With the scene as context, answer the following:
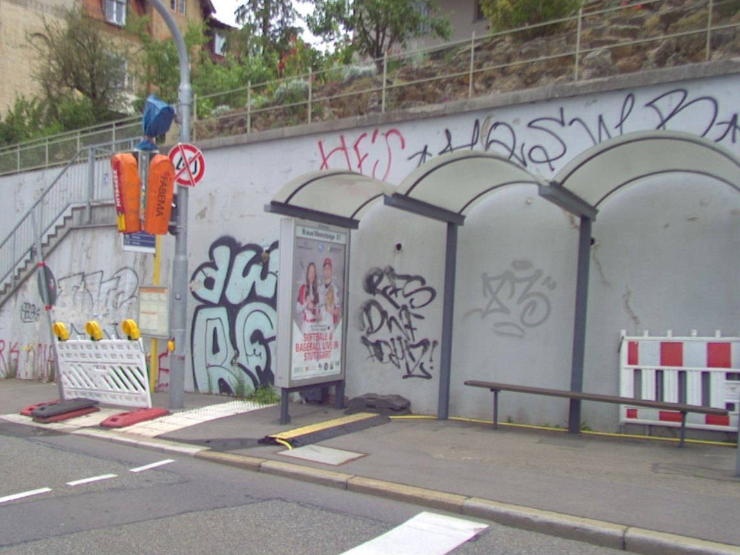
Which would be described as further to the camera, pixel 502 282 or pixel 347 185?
pixel 347 185

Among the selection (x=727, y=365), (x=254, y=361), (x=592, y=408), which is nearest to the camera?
(x=727, y=365)

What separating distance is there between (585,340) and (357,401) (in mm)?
2834

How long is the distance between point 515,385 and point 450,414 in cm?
84

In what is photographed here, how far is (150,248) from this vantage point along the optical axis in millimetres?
10431

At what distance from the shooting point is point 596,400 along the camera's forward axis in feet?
22.8

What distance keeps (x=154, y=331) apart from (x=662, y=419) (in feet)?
24.3

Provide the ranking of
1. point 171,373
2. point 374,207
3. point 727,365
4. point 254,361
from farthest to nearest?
1. point 171,373
2. point 254,361
3. point 374,207
4. point 727,365

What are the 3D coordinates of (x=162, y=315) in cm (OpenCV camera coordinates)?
(-350, 61, 1042)

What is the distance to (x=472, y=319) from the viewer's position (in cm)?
829

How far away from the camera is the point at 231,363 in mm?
10048

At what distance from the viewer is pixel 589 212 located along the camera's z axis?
7.83m

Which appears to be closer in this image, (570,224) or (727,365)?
(727,365)

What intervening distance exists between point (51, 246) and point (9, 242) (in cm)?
481

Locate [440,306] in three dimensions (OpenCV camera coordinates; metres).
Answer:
(0.89, 0.36, 8.51)

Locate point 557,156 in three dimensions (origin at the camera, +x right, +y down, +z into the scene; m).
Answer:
(2.15, -1.37, 8.10)

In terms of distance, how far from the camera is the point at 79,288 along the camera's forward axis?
40.2 ft

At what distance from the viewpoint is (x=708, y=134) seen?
17.8ft

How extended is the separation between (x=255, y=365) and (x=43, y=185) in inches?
390

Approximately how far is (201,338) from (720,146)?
7599 millimetres

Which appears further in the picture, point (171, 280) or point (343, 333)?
point (171, 280)

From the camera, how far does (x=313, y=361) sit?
8.06 metres

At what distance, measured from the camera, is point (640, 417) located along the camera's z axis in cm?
732
